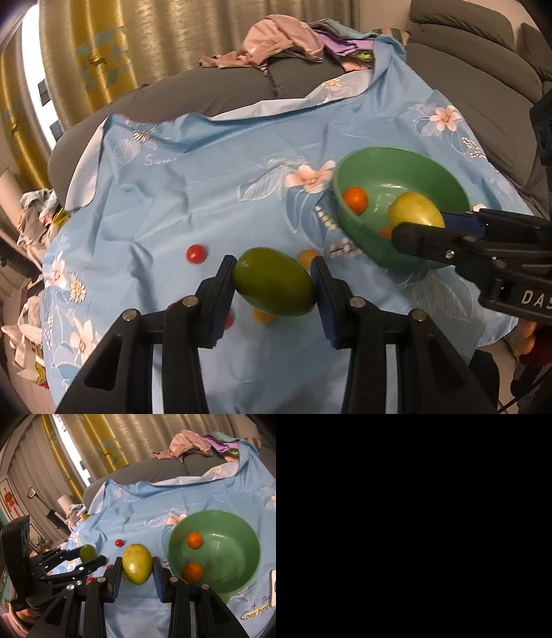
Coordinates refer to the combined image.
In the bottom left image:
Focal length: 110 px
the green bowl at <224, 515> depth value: 195 mm
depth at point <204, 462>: 400 mm
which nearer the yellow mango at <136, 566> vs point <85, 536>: The yellow mango at <136, 566>
